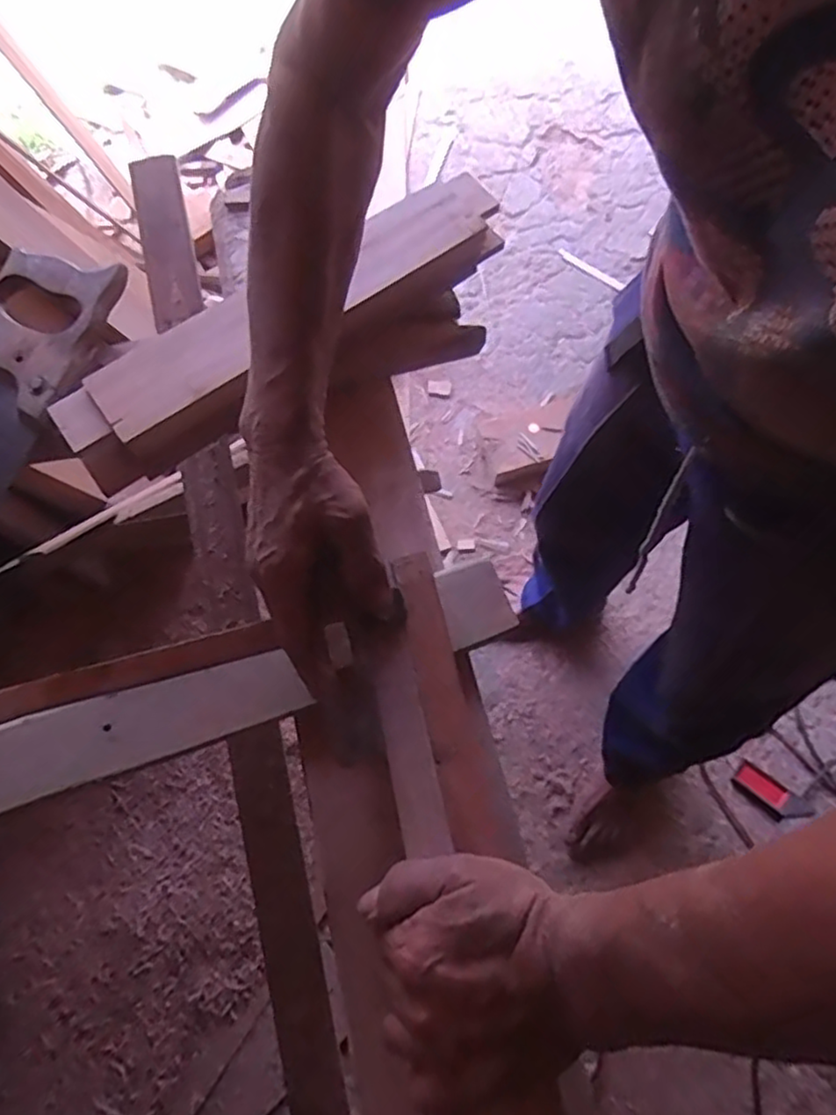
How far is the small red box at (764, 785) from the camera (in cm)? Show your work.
Opposite edges: (737, 769), (787, 802)
Actual span ≈ 9.8 cm
Span in pixels = √((787 − 737)² + (802 − 769)²) = 60 px
Focal length ≈ 670 px
Distance = focal length × actual span / span in pixels = 670 × 9.8 / 60 = 109.4 cm
